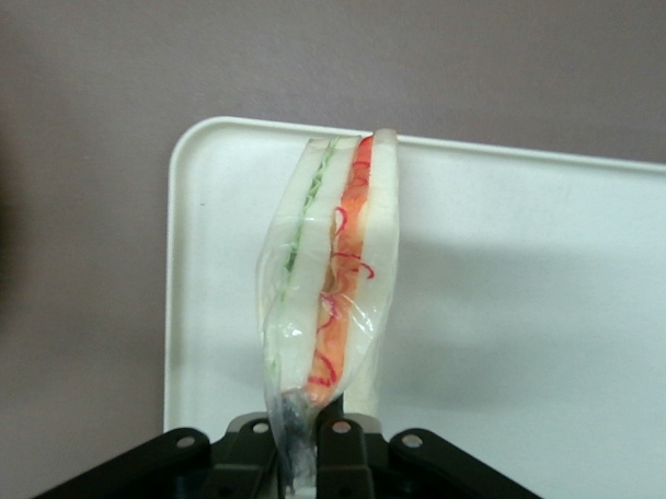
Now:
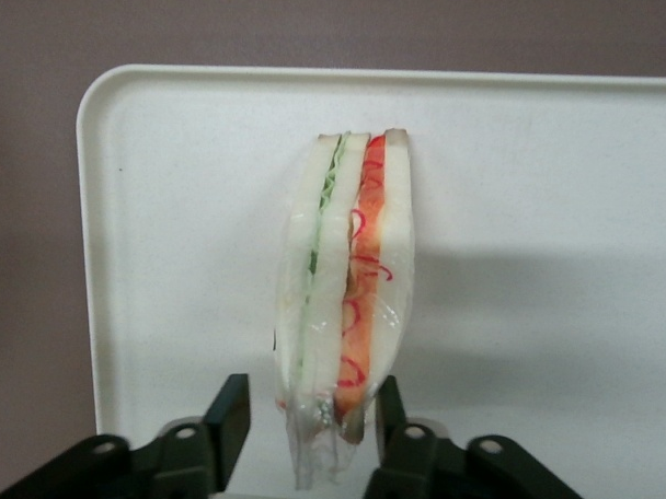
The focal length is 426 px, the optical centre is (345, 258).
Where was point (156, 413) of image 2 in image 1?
[217, 416]
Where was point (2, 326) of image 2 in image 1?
[82, 334]
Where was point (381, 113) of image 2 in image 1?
[436, 172]
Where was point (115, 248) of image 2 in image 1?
[192, 273]
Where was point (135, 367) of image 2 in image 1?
[201, 375]
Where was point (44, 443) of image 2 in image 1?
[113, 438]
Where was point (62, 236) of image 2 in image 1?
[144, 259]
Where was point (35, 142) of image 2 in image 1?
[125, 176]
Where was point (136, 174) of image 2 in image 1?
[216, 210]
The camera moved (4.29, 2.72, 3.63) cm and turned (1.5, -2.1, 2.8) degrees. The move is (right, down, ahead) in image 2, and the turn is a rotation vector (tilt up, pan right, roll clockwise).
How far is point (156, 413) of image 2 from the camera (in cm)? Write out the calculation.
Same point in image 1: (217, 416)
Lens distortion: small
Corrected for the turn = (217, 416) rotated by (-1.5, 2.1, -2.8) degrees = (241, 433)
Shift in x = 241 - 156 = 85 px
Pixels from centre = 241 - 345 = -104 px
Depth = (focal length * move right - pixels from centre * move ahead) / shift = (426 * 4.29 - (-104) * 3.63) / 85 = (1827.54 - (-377.52)) / 85 = 2205.06 / 85 = 25.9 cm
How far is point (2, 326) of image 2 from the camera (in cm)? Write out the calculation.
Same point in image 1: (82, 334)
Lens distortion: small
Corrected for the turn = (82, 334) rotated by (-1.5, 2.1, -2.8) degrees = (106, 356)
Shift in x = 106 - 2 = 104 px
Pixels from centre = 106 - 345 = -239 px
Depth = (focal length * move right - pixels from centre * move ahead) / shift = (426 * 4.29 - (-239) * 3.63) / 104 = (1827.54 - (-867.57)) / 104 = 2695.11 / 104 = 25.9 cm
